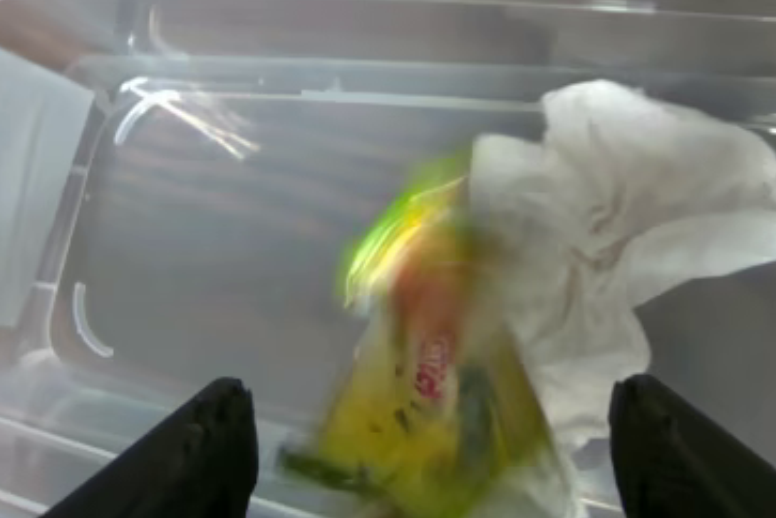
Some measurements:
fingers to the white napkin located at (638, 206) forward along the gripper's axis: 0.092 metres
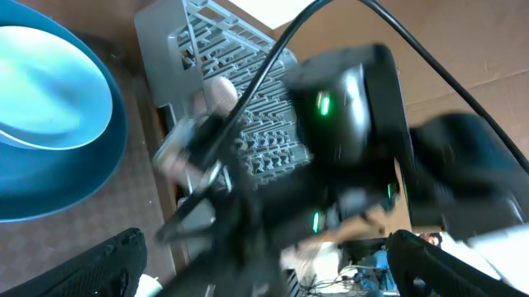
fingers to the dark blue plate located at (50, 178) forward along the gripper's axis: 0.158 metres
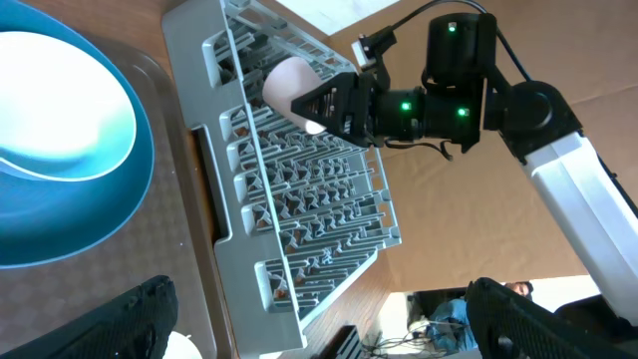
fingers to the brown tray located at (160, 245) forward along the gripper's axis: 0.214 metres
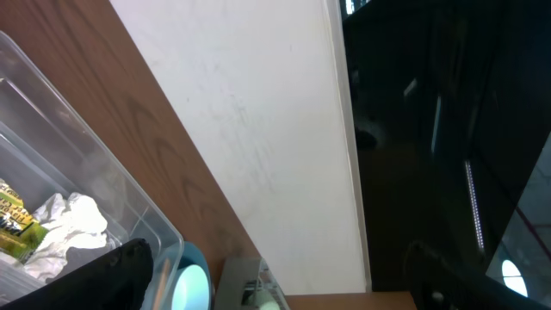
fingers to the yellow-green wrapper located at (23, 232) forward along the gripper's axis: 0.145 metres
